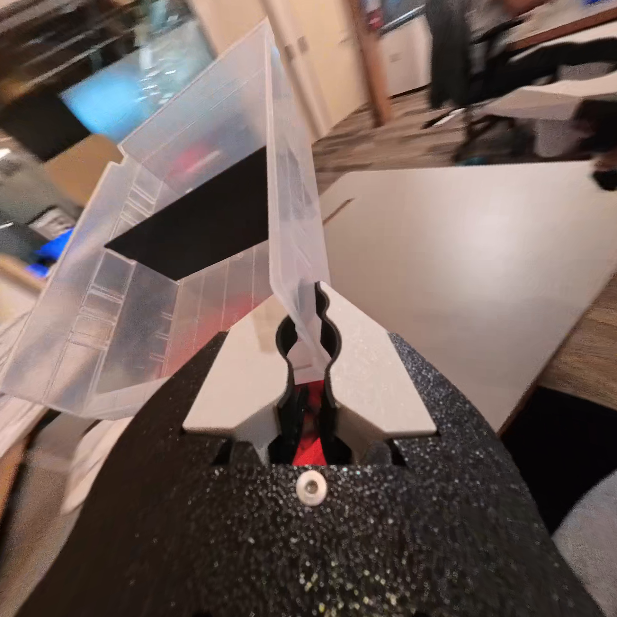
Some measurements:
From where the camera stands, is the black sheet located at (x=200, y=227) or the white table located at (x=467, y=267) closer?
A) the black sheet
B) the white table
A
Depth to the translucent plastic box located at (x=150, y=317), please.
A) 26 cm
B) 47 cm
A
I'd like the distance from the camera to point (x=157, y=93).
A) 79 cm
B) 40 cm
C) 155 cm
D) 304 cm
D
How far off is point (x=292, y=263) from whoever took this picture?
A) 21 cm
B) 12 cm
B
